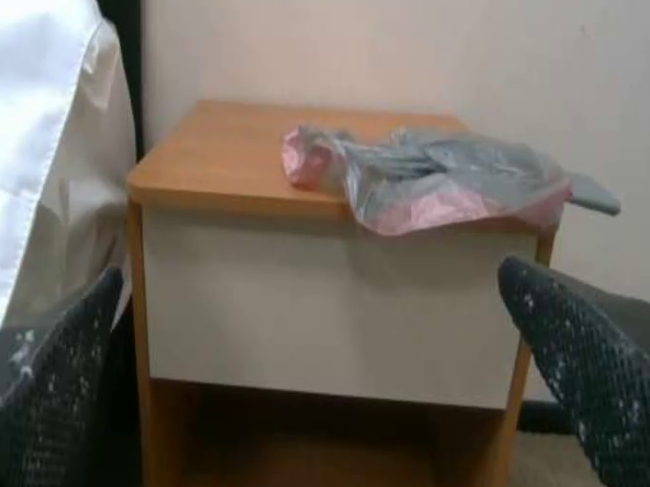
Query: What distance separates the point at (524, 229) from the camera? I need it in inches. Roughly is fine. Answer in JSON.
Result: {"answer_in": 18}
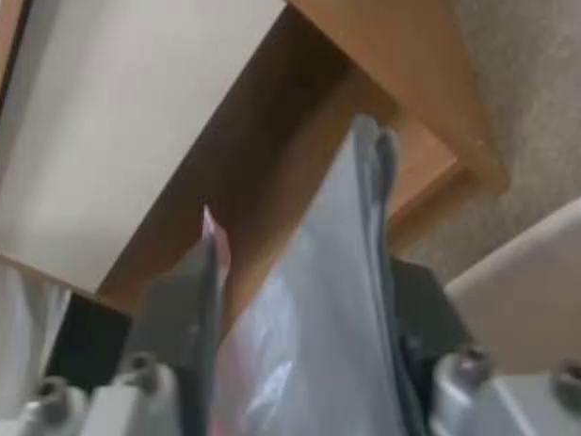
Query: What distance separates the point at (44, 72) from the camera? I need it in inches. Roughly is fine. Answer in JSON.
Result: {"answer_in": 14}
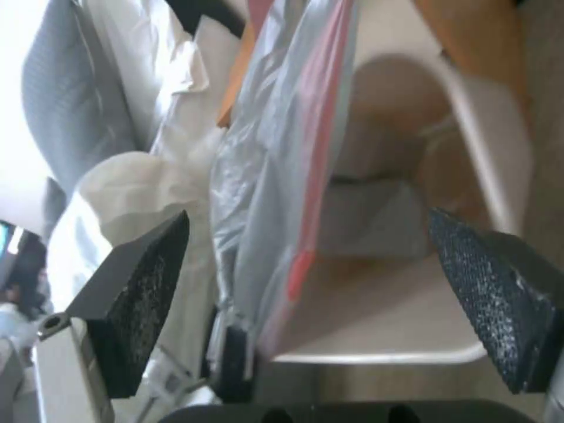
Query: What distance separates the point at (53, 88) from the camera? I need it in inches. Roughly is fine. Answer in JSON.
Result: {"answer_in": 24}
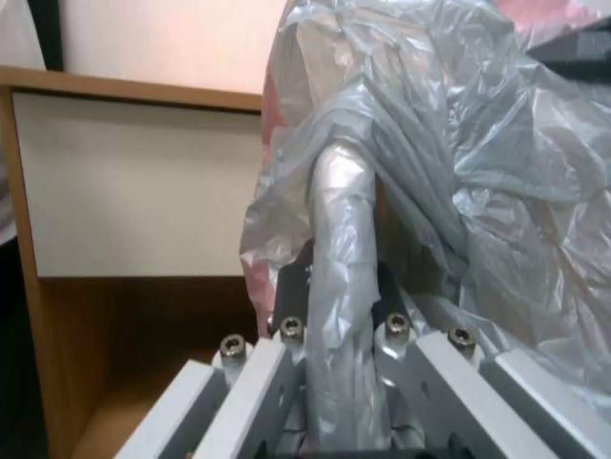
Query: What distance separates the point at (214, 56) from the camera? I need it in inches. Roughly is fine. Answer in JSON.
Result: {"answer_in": 24}
